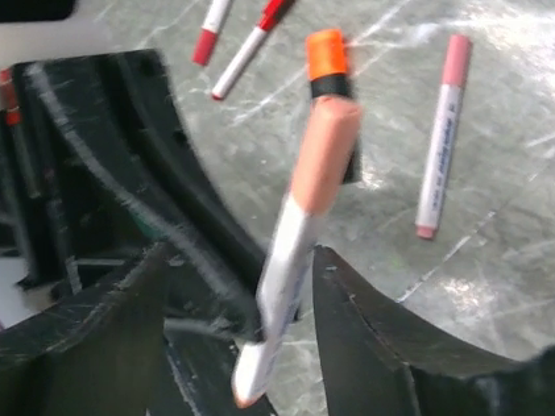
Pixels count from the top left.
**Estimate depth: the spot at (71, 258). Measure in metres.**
0.192 m.

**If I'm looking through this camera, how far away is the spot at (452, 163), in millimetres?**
316 mm.

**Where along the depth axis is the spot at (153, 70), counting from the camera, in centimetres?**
20.7 cm.

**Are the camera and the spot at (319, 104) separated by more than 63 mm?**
Yes.

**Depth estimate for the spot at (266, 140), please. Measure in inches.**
16.0 in.

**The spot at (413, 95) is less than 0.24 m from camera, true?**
No.

